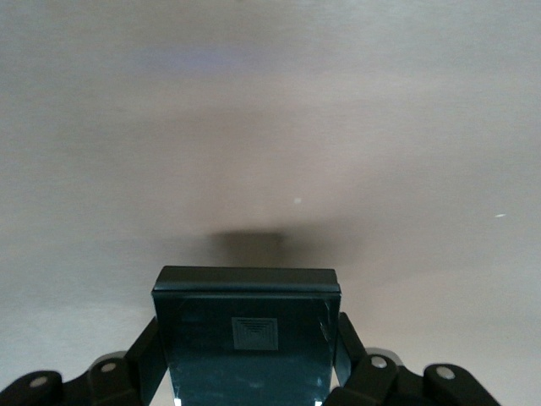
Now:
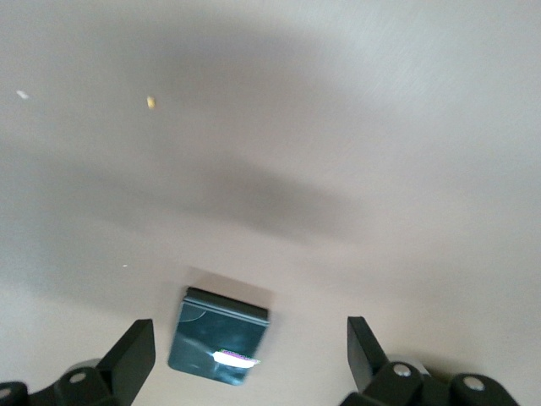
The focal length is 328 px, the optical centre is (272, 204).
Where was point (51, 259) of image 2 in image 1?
[387, 246]
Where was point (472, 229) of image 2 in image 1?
out of view
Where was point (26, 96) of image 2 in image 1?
out of view
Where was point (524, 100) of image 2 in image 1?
out of view
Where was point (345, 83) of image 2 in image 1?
out of view
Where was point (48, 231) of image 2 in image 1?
[390, 206]
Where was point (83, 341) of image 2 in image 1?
[407, 336]
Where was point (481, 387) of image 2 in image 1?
on the gripper
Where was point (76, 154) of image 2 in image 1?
[466, 53]
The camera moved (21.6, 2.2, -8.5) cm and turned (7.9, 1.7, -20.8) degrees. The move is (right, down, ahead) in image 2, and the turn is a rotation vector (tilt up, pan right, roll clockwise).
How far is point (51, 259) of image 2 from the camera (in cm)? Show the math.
Match in image 1: (387, 246)
Lens distortion: small
Without the rotation = (387, 246) rotated by (-7.9, -1.7, 20.8) degrees = (349, 329)
Disparity in x = 349 - 51 = 298 px
Pixels from centre = 349 - 272 = 77 px
Depth = (focal length * move right - pixels from centre * move ahead) / disparity = (328 * 21.6 - 77 * (-8.5)) / 298 = (7084.8 - (-654.5)) / 298 = 7739.3 / 298 = 26.0 cm
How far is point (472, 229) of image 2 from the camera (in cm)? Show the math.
Match in image 1: out of view, so can't triangulate
Estimated depth: about 22.4 cm
